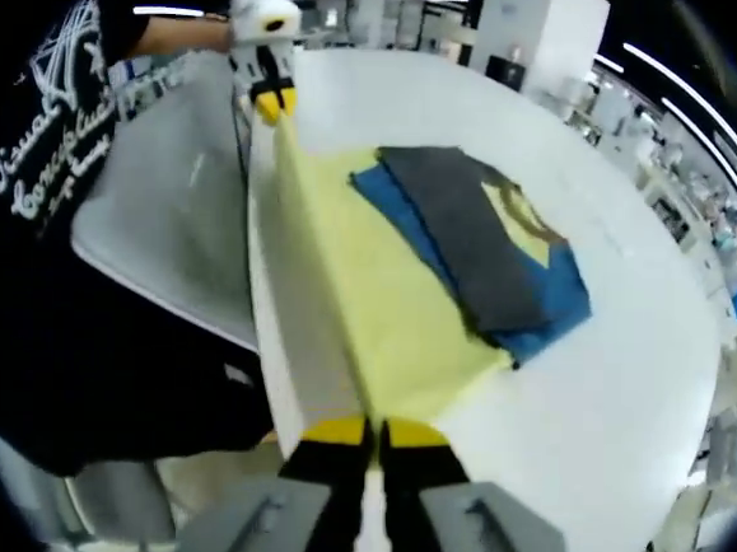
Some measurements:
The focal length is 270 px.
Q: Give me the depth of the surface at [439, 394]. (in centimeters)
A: 18.4 centimeters
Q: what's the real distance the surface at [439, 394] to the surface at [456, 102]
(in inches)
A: 29.5 inches
